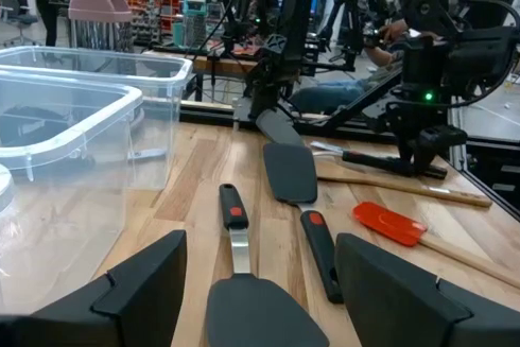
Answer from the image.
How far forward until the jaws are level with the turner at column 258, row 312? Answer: Moving straight along its axis, the tool tip reaches the level of the turner at column 258, row 312 after 11.4 centimeters.
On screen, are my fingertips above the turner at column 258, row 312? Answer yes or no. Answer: Yes.
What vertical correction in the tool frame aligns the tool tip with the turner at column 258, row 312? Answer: The up/down offset of the turner at column 258, row 312 from the tool axis, in the gripper's frame, is 11.4 centimeters down.
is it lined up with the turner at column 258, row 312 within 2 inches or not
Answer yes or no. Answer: no
